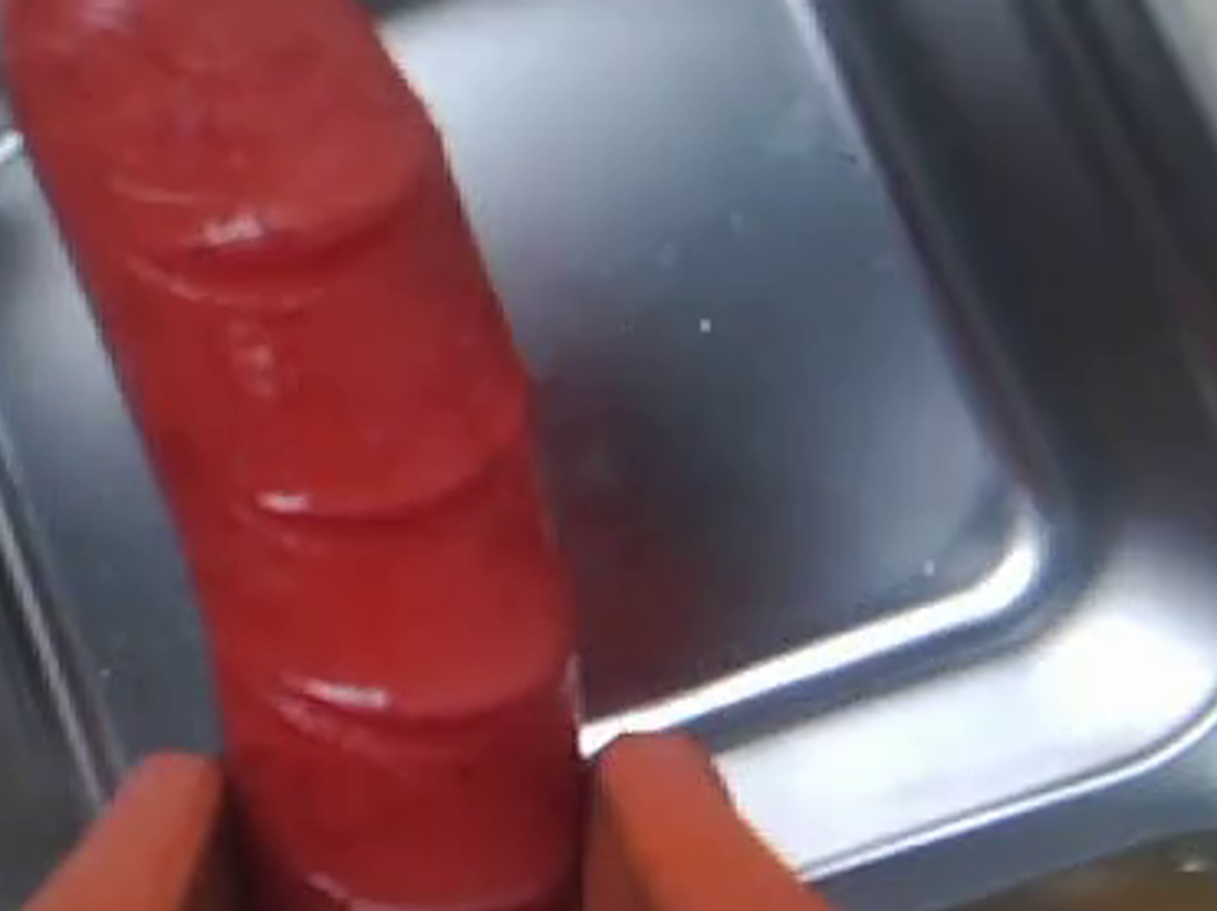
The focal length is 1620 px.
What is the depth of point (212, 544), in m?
0.105
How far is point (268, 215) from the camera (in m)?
0.097
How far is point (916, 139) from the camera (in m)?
0.189
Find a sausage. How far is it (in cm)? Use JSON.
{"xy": [314, 606], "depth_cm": 10.3}
